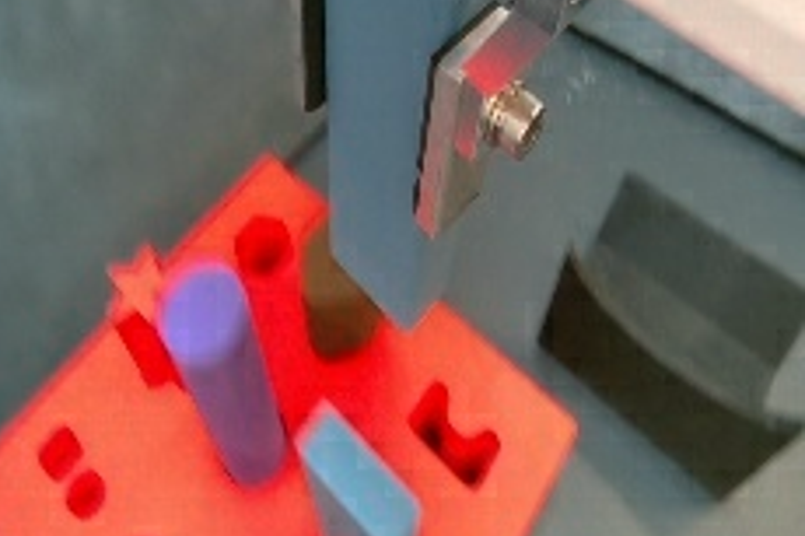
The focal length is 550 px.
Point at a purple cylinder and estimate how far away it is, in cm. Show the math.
Location: (218, 359)
Endpoints: (191, 391), (260, 358)
Apparent size = sqrt((260 - 191)**2 + (391 - 358)**2) = 76 px
Actual size ~ 2.8 cm
Distance = focal length * actual size / apparent size = 550 * 2.8 / 76 = 20.3 cm
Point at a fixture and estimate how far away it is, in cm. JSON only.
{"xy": [663, 324], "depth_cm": 34.8}
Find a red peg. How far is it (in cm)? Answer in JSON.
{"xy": [138, 282], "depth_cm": 27.1}
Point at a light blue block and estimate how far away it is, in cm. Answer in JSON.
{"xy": [358, 516], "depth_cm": 16.6}
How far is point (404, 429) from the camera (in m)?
0.282
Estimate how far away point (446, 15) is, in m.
0.112
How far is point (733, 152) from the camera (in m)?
0.419
